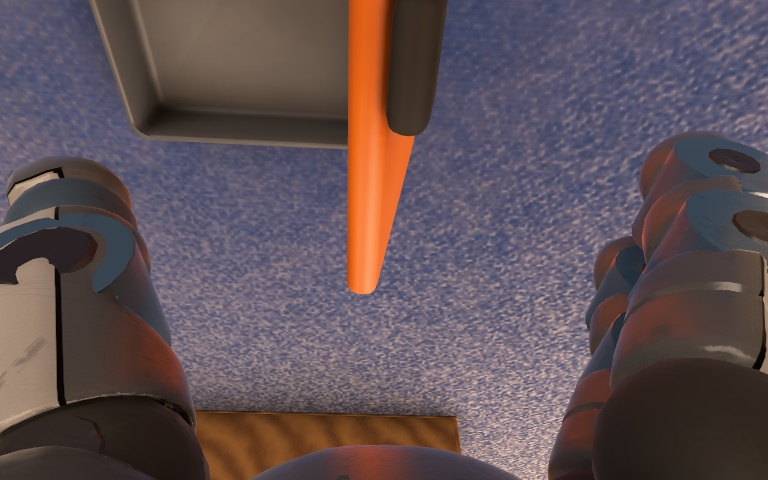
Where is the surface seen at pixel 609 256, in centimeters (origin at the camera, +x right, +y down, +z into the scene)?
(6.0, 0.4, 11.9)

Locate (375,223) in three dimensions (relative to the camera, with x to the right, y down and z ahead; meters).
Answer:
(-0.003, -0.006, 0.151)

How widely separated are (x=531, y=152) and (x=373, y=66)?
0.788ft

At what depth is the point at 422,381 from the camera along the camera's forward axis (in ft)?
1.705

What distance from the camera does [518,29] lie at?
27.5 centimetres

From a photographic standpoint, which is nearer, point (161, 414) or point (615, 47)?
point (161, 414)

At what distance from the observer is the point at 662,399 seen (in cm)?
4.8

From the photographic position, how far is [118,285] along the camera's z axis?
2.85 inches

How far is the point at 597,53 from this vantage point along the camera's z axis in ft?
0.932

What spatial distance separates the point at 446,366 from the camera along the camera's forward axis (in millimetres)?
501

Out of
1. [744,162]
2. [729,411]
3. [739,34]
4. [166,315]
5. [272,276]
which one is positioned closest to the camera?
[729,411]

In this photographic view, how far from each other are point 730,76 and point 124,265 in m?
0.365

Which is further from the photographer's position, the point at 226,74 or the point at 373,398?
the point at 373,398

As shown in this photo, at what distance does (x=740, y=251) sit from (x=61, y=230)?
4.20 inches

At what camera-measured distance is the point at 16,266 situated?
0.230ft

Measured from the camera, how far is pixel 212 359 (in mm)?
490

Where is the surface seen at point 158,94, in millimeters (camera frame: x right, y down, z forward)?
(-147, -95, 294)

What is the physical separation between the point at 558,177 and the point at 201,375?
16.85 inches

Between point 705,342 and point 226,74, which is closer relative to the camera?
point 705,342

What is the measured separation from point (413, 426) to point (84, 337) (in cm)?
54.4

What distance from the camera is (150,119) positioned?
0.938 ft

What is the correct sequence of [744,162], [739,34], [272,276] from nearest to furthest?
1. [744,162]
2. [739,34]
3. [272,276]

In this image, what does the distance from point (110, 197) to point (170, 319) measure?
1.286ft
